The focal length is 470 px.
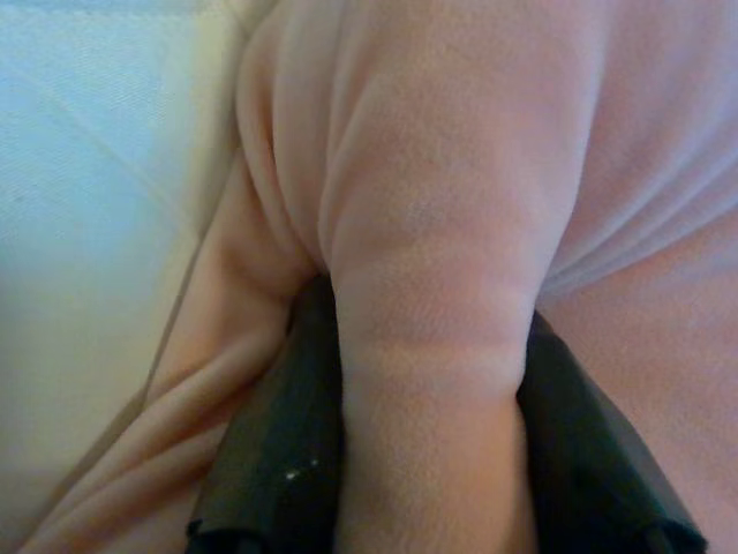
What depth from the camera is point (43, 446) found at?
0.077 meters

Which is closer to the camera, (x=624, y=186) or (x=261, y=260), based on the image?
(x=624, y=186)

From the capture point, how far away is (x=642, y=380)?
0.094 m

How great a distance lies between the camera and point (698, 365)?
0.095m

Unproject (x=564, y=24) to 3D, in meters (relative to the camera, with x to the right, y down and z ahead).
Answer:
(0.025, -0.033, 0.061)

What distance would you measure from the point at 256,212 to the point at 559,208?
0.188 feet

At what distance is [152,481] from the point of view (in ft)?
0.237

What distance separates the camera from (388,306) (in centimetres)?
6.0

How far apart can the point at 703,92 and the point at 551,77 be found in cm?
2.7

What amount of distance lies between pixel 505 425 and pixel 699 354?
6.0 cm

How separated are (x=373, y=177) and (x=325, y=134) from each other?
0.063 ft

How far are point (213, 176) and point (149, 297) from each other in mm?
29

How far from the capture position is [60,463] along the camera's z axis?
0.257ft

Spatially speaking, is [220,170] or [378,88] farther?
[220,170]

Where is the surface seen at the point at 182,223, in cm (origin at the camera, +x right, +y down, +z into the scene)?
(-3.9, -1.1, 9.5)

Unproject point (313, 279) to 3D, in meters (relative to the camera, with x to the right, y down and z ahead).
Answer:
(-0.011, 0.000, 0.085)

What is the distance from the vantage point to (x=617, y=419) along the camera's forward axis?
6.2cm

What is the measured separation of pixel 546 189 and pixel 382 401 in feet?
0.117

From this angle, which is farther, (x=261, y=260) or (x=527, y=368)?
(x=261, y=260)

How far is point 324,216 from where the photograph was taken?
72mm

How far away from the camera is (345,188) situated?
66 mm
